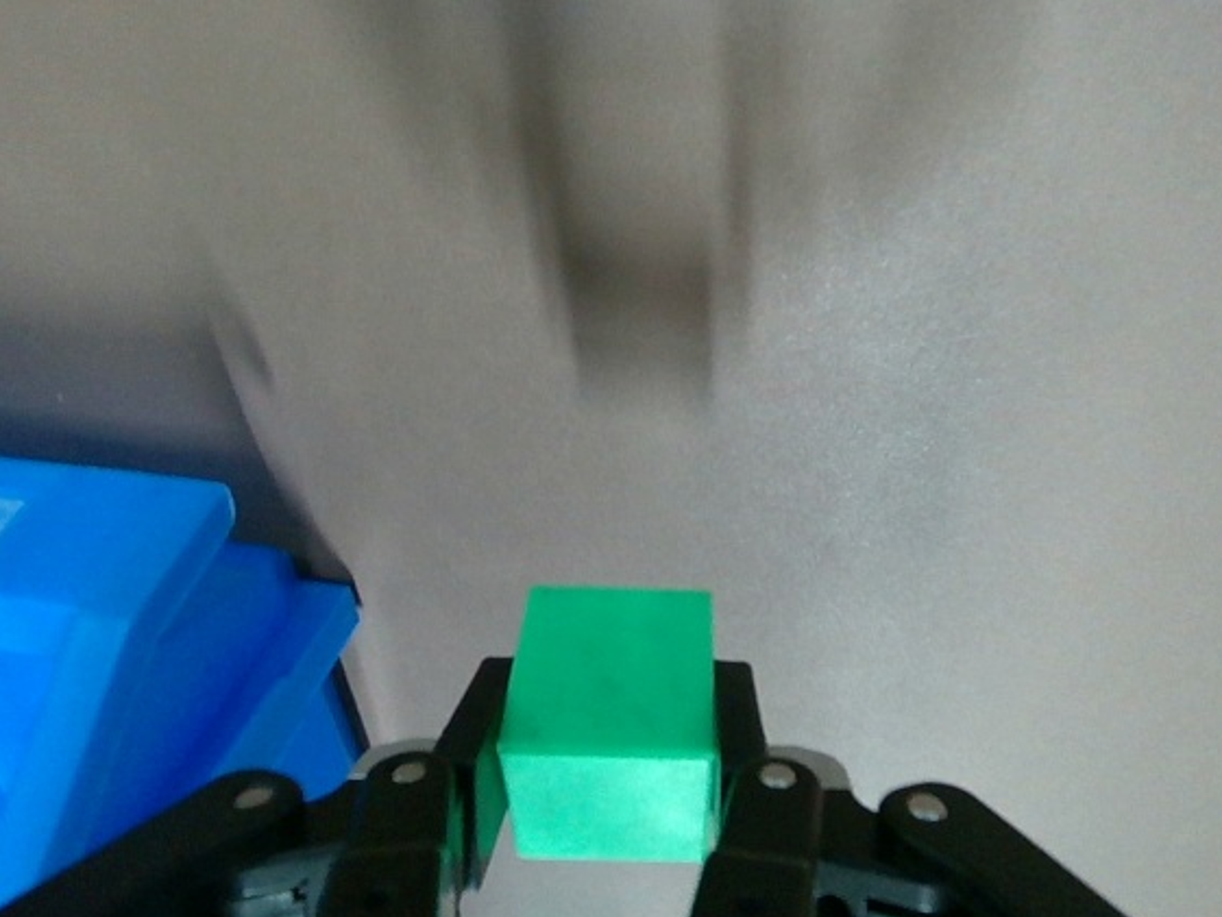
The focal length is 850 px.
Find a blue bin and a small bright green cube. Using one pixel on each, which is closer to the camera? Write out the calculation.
Blue bin: at (149, 656), depth ≈ 19.4 cm
Small bright green cube: at (608, 737), depth ≈ 13.3 cm
Comparison: 13.3 < 19.4
Answer: small bright green cube
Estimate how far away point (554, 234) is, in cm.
19.3
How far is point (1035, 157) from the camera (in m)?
0.165
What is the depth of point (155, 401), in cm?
24.6
